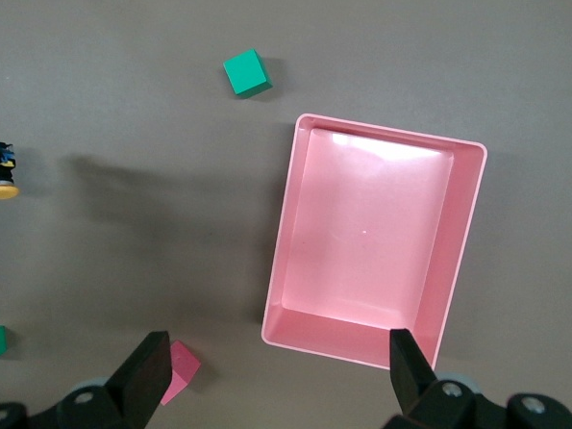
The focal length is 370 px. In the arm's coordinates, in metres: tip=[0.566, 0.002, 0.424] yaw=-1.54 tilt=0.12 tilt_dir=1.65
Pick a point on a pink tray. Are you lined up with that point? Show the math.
Pink tray: pixel (381, 198)
Where the gripper would land: (329, 204)
Gap right in the picture ≈ 0.080 m
Gap up in the picture ≈ 0.009 m
Picture right, in the arm's axes = (cos(yaw), sin(yaw)) = (cos(-1.54), sin(-1.54)) = (0.031, -1.000)
Picture up, in the arm's axes = (-sin(yaw), cos(yaw)) = (1.000, 0.031)
Move = gap right × picture right + gap up × picture up = 0.080 × (0.031, -1.000) + 0.009 × (1.000, 0.031) = (0.011, -0.080) m
Goal = tip + move = (0.566, 0.002) + (0.011, -0.080) = (0.577, -0.078) m
Length of the move = √(0.011² + (-0.080)²) = 0.081 m
Lined up (within 0.02 m)? 0.081 ≥ 0.02, so no
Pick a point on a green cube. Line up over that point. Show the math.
Green cube: pixel (246, 70)
Where the gripper would land: (329, 204)
Gap right in the picture ≈ -0.111 m
Gap up in the picture ≈ 0.197 m
Picture right, in the arm's axes = (cos(yaw), sin(yaw)) = (cos(-1.54), sin(-1.54)) = (0.031, -1.000)
Picture up, in the arm's axes = (-sin(yaw), cos(yaw)) = (1.000, 0.031)
Move = gap right × picture right + gap up × picture up = -0.111 × (0.031, -1.000) + 0.197 × (1.000, 0.031) = (0.194, 0.117) m
Goal = tip + move = (0.566, 0.002) + (0.194, 0.117) = (0.760, 0.119) m
Length of the move = √(0.194² + 0.117²) = 0.227 m
Lined up before the move (within 0.02 m)? 0.227 ≥ 0.02, so no
